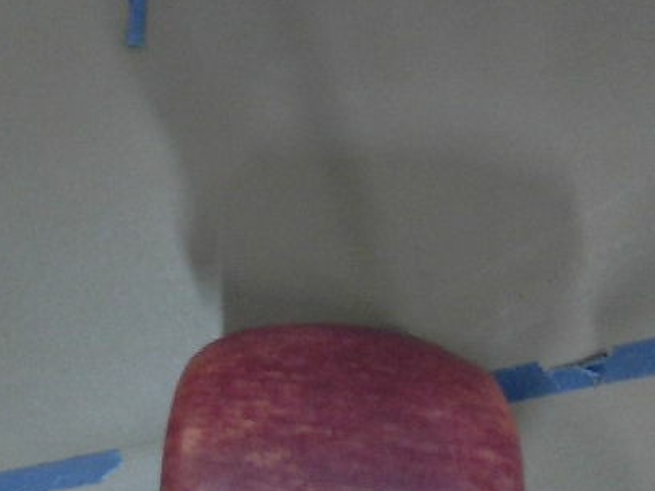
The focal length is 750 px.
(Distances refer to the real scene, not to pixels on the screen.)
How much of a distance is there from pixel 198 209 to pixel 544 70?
0.075 meters

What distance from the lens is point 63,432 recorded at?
193 millimetres

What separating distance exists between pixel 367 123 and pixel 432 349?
47 millimetres

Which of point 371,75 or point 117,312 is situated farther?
point 117,312

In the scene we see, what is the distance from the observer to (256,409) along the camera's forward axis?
12.8 centimetres

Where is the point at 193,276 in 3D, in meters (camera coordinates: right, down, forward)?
(-0.031, 0.007, 0.170)

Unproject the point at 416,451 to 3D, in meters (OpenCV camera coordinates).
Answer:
(0.015, 0.034, 0.124)

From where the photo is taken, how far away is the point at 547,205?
0.158 metres

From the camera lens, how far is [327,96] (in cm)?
15.1

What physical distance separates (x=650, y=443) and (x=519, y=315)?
4.8 cm

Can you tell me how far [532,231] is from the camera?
16.1 cm

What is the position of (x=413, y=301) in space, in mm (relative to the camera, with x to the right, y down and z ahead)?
(19, 13, 170)

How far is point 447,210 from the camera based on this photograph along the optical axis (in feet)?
0.525

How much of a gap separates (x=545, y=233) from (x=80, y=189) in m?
0.100

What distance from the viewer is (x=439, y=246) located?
164mm

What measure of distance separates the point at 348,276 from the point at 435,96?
0.044 m

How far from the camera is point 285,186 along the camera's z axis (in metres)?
0.160

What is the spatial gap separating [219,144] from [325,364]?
0.053 m

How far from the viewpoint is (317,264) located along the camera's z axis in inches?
6.58

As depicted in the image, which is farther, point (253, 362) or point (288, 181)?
point (288, 181)

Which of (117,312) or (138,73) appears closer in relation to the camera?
(138,73)
